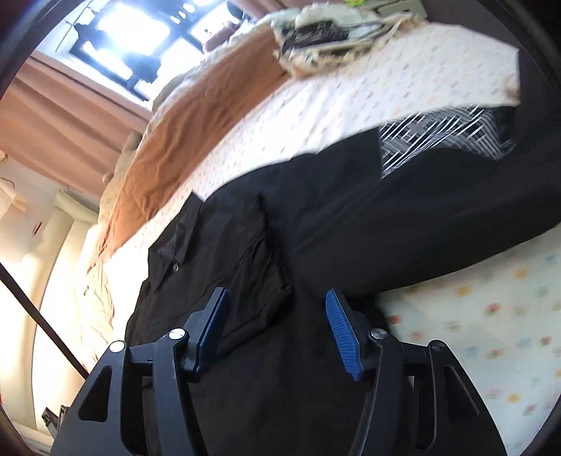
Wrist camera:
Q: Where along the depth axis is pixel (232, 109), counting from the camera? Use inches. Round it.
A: 19 inches, roughly.
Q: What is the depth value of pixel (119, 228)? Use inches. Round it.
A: 23 inches.
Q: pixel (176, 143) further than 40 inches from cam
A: no
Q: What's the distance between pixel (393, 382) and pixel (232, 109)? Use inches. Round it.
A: Just about 23 inches.
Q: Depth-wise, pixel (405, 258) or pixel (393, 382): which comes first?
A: Pixel (393, 382).
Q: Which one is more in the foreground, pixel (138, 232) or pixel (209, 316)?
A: The nearer one is pixel (209, 316).
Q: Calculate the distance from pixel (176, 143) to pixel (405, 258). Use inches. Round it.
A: About 24 inches, straight-line.
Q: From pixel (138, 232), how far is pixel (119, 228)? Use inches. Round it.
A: Roughly 4 inches in a straight line.
